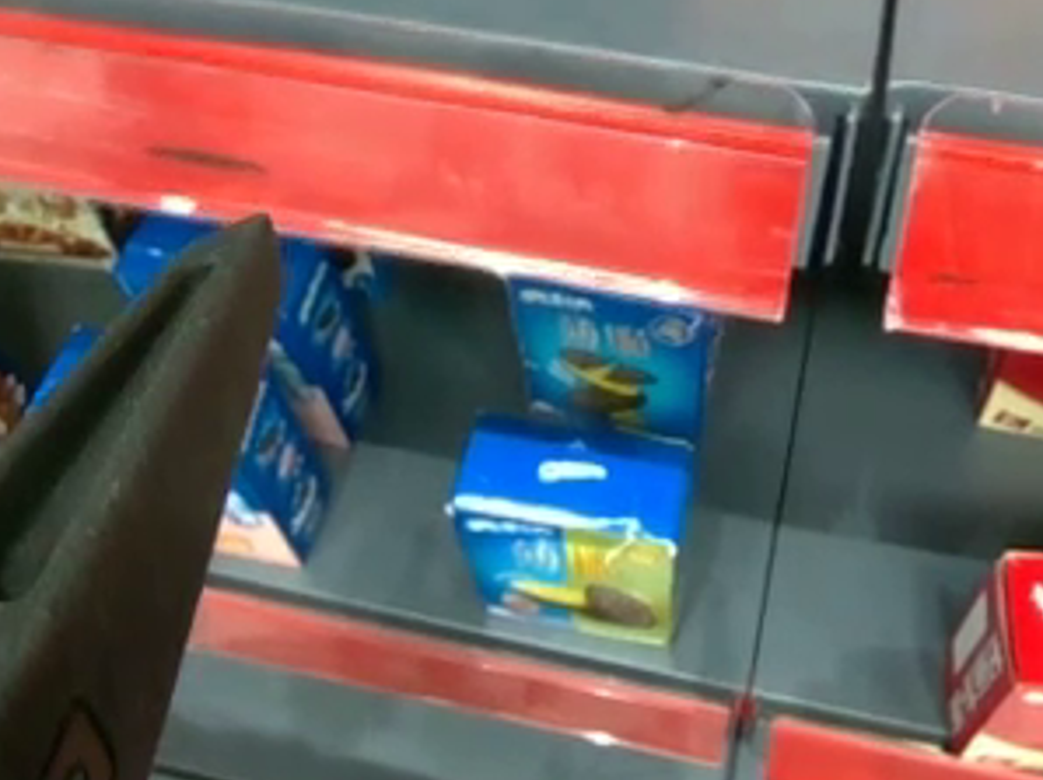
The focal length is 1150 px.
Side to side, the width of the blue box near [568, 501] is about 10 cm.
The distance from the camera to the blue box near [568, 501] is 48 cm.
